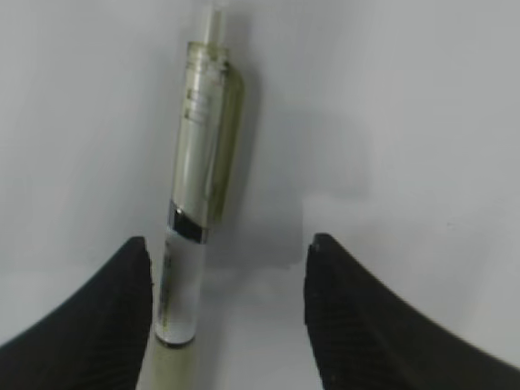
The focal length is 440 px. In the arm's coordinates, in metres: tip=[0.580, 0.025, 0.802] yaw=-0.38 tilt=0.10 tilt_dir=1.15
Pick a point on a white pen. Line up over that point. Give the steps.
White pen: at (214, 85)
Spot straight below the gripper: (225, 235)
Offset right in the image ≈ -0.004 m
Offset up in the image ≈ 0.044 m
Image right, in the arm's axes = (cos(yaw), sin(yaw)) = (cos(-0.38), sin(-0.38)) = (0.929, -0.371)
Image up, in the arm's axes = (-sin(yaw), cos(yaw)) = (0.371, 0.929)
Move = offset right * image right + offset up * image up = -0.004 * (0.929, -0.371) + 0.044 * (0.371, 0.929) = (0.013, 0.042) m
Target = tip + move = (0.580, 0.025) + (0.013, 0.042) = (0.593, 0.067) m
Length of the move = sqrt(0.013^2 + 0.042^2) = 0.044 m
Lined up before moving (within 0.02 m)? 0.044 >= 0.02, so no
